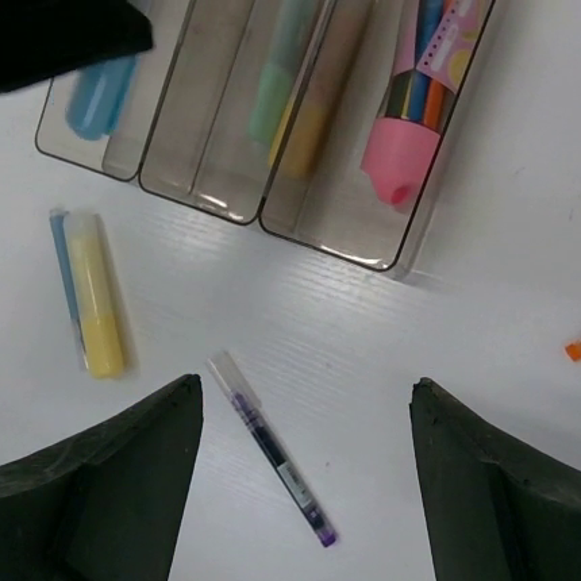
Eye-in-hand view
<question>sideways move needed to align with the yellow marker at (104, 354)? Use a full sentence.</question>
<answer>The horizontal offset in the image from the tool tip to the yellow marker at (104, 354) is 14.4 cm to the left.</answer>
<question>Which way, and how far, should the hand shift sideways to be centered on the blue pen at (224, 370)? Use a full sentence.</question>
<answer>The left/right gap between the gripper fingers and the blue pen at (224, 370) measures 6.2 cm to the left.</answer>
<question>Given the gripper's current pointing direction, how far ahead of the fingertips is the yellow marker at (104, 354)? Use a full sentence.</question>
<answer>The along-axis distance from the fingertips to the yellow marker at (104, 354) works out to 13.0 cm.</answer>
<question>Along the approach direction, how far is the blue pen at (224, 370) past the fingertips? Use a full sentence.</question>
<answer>Along the gripper's pointing direction, the blue pen at (224, 370) lies ahead of the fingertips by 12.0 cm.</answer>
